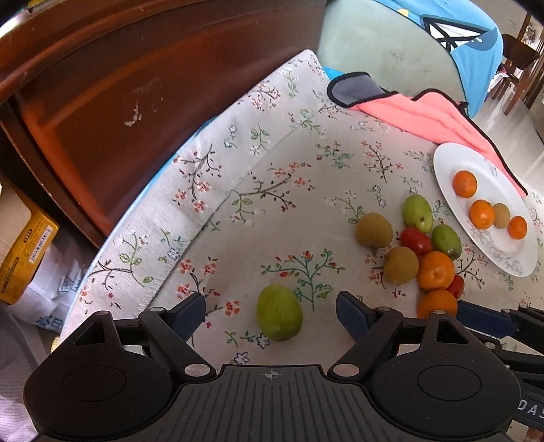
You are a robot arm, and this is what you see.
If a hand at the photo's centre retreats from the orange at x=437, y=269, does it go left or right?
left
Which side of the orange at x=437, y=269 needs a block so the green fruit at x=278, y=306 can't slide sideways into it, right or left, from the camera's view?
left
